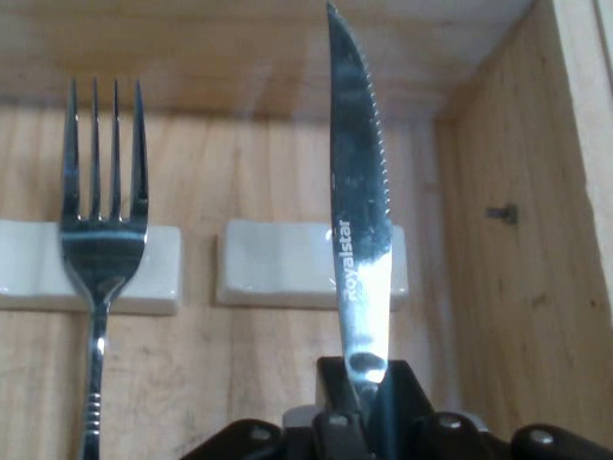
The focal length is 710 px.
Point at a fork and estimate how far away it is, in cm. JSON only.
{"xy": [101, 256], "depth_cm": 26.9}
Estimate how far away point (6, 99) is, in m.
0.314
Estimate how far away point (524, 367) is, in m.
0.252
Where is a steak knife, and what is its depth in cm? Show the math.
Position in the image: (357, 225)
Edge pixels: (332, 206), (389, 204)
Size in pixels = √((389 - 332)² + (206 - 204)²) = 57 px
True size ≈ 1.4 cm
Depth = focal length × true size / size in pixels = 710 × 1.4 / 57 = 17.4 cm
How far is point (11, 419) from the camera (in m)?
0.266
